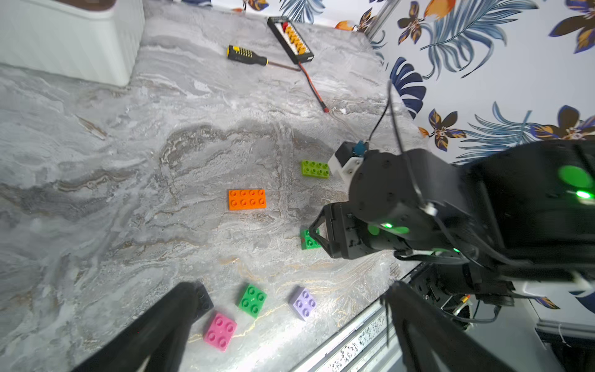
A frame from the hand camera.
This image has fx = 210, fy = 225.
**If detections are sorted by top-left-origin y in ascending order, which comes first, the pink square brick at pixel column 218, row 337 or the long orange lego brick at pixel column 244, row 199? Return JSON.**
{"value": "the long orange lego brick"}

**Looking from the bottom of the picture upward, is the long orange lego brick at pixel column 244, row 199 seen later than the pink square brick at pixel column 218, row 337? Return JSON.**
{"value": "yes"}

